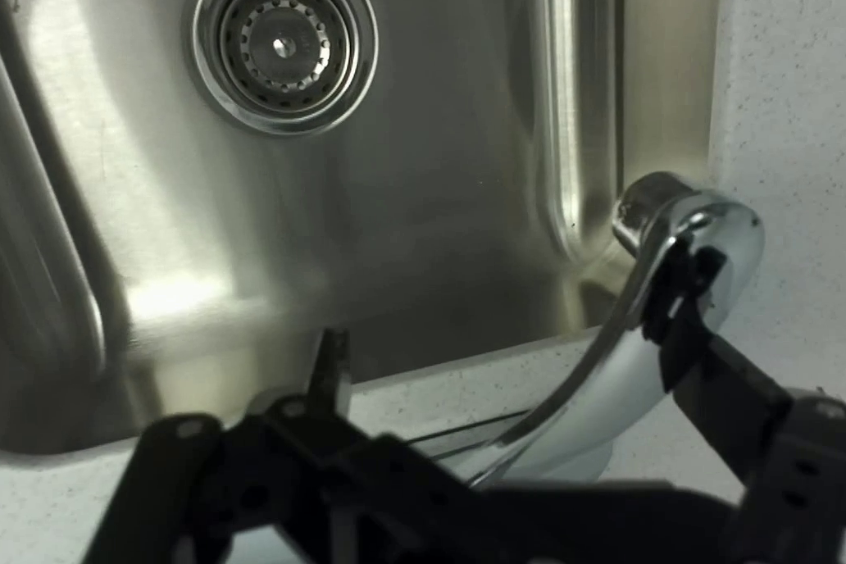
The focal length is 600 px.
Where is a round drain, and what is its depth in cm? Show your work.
Pixel: (281, 29)
Edges: (193, 53), (376, 53)
Size in the image = 376 - 193 = 183 px
Real size: about 12.1 cm
Distance from the camera = focal length * real size / size in the image = 600 * 12.1 / 183 = 39.7 cm
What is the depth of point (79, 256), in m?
0.397
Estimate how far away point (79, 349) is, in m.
0.395
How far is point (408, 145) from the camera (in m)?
0.433
